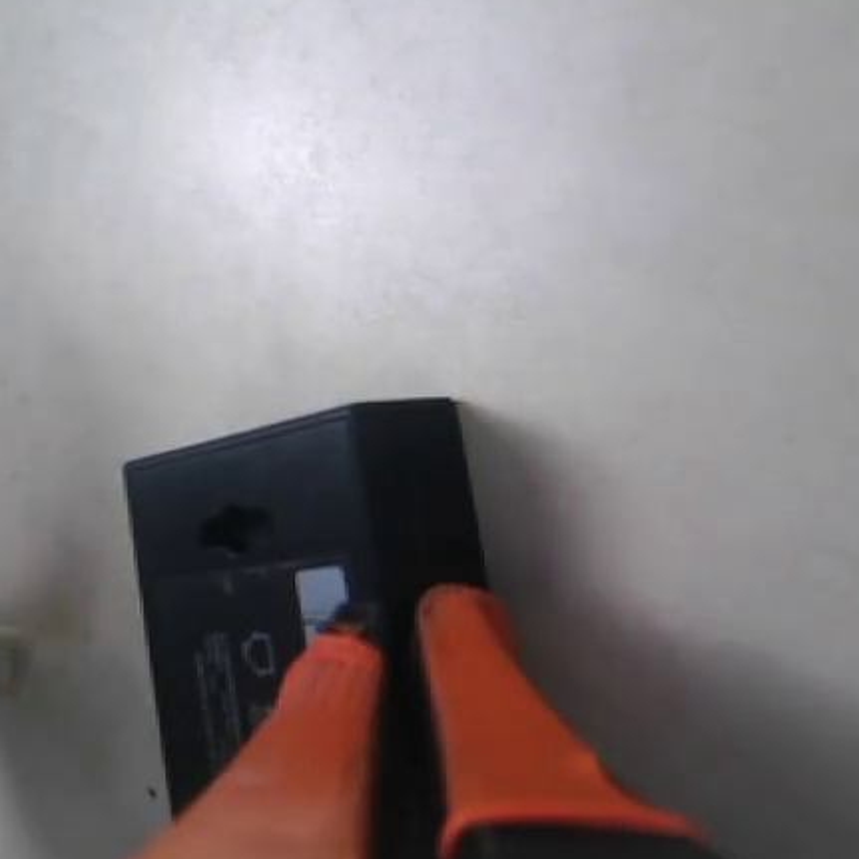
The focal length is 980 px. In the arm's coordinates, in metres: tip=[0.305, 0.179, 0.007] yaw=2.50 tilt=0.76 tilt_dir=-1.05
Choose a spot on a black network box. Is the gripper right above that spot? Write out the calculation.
Black network box: at (230, 576)
Spot straight below the gripper: (514, 645)
Gap right in the image ~ -0.026 m
Gap up in the image ~ 0.011 m
Image right, in the arm's axes = (cos(yaw), sin(yaw)) = (cos(2.50), sin(2.50)) = (-0.801, 0.598)
Image up, in the arm's axes = (-sin(yaw), cos(yaw)) = (-0.598, -0.801)
Move = gap right * image right + gap up * image up = -0.026 * (-0.801, 0.598) + 0.011 * (-0.598, -0.801) = (0.014, -0.024) m
New position = tip + move = (0.305, 0.179) + (0.014, -0.024) = (0.319, 0.155) m
Length of the move = sqrt(0.014**2 + (-0.024)**2) = 0.028 m
Lined up (within 0.02 m)? 0.028 >= 0.02, so no
